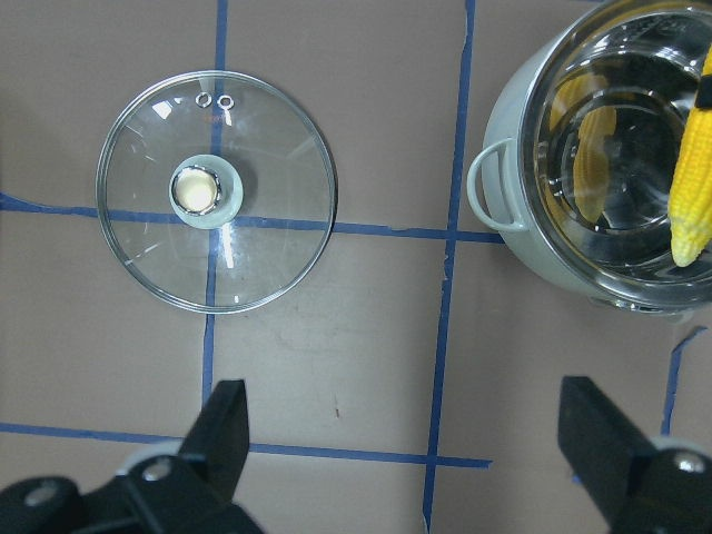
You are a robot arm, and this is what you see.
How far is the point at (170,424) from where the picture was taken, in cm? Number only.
54.5
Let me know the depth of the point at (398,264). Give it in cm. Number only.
52.4
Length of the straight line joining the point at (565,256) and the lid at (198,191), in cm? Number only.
30.7
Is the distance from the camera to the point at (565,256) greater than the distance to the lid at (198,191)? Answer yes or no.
No
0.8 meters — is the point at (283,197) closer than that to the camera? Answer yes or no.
Yes
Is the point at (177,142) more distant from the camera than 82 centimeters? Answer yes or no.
No
